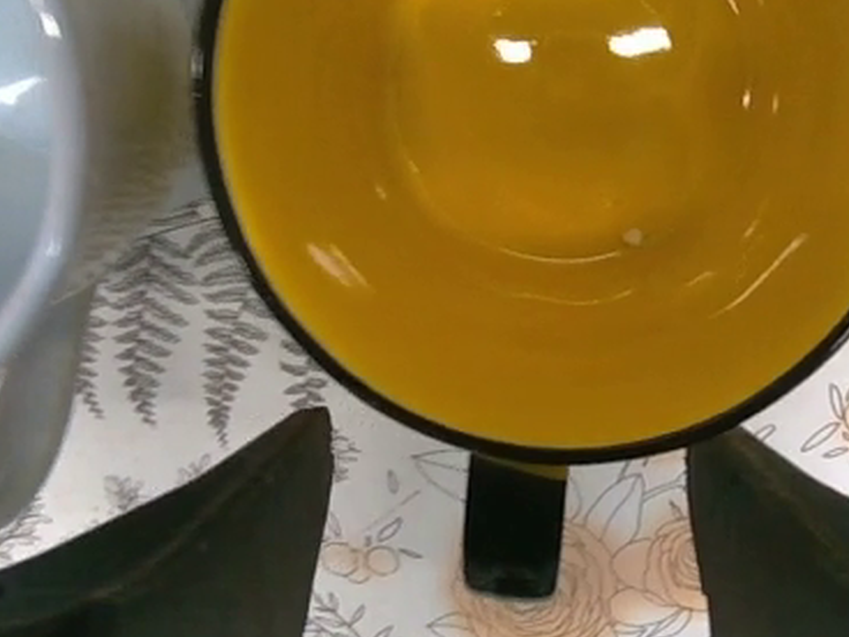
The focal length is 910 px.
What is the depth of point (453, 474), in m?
0.214
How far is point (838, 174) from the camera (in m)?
0.114
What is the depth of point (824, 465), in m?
0.208
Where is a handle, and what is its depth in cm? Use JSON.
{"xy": [517, 499], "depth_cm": 13.2}
